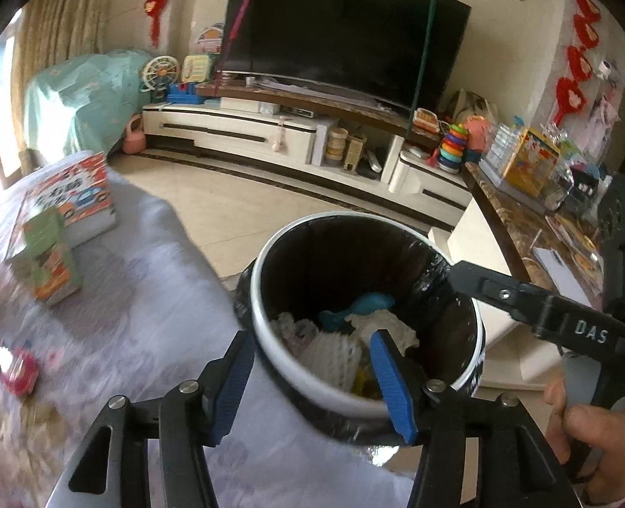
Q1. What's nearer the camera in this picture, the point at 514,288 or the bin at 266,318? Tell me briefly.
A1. The point at 514,288 sits closer.

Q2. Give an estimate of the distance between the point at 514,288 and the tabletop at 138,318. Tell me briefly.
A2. approx 23.4 cm

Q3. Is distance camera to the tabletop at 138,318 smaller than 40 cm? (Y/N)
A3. Y

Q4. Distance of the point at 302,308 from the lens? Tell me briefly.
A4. Close to 28.6 cm.

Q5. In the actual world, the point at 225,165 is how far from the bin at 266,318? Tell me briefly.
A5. About 130.7 cm apart.

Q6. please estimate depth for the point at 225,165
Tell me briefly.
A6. Approximately 128.3 cm.

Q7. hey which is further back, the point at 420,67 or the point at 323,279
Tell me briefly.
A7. The point at 420,67 is more distant.

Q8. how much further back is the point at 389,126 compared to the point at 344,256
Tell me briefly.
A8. By about 73.1 cm.

